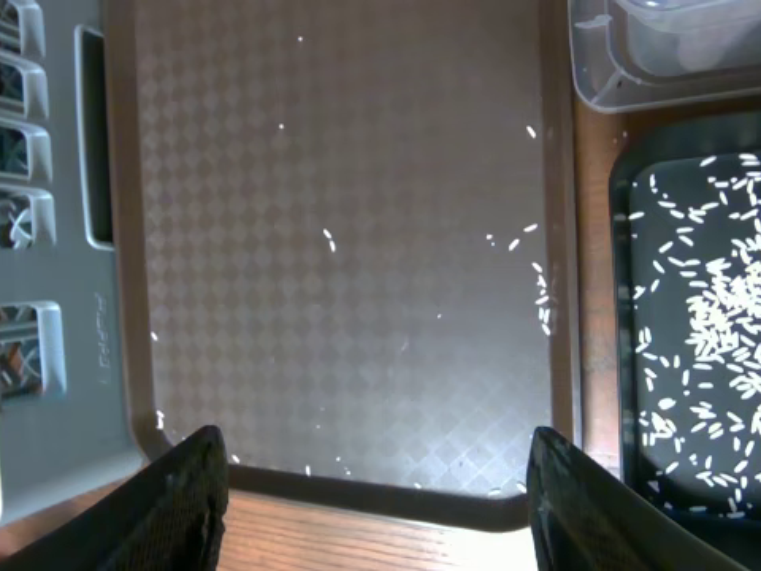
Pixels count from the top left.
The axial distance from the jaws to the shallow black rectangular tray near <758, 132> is 16 centimetres.
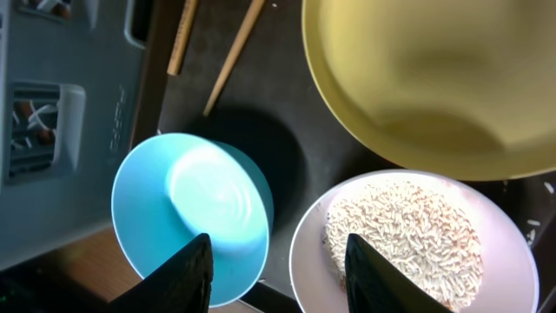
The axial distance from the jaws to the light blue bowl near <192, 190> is 13 centimetres.
